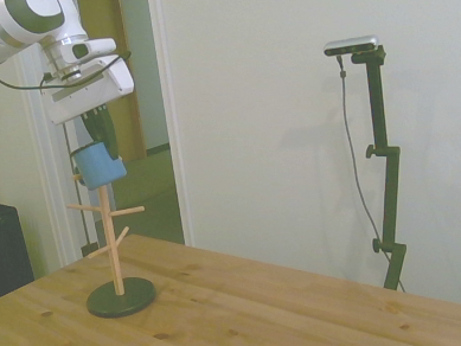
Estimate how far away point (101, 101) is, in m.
0.821
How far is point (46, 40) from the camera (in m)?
0.798
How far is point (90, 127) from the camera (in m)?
0.863
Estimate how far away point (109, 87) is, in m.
0.801
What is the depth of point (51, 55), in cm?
80.6
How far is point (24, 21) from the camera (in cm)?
71.2
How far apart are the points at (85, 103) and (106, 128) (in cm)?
5.6
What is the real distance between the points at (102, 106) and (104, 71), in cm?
7.1
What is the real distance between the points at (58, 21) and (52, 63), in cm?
7.7
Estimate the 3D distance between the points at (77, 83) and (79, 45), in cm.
7.7
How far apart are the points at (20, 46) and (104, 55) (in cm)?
13.4
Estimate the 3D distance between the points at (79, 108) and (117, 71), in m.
0.115
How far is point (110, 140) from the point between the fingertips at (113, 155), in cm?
3.2
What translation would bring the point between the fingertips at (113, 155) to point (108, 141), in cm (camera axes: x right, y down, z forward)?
-0.5, -2.5, -2.1
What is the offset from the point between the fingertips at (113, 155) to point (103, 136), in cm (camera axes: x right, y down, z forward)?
-1.4, -3.4, -1.9
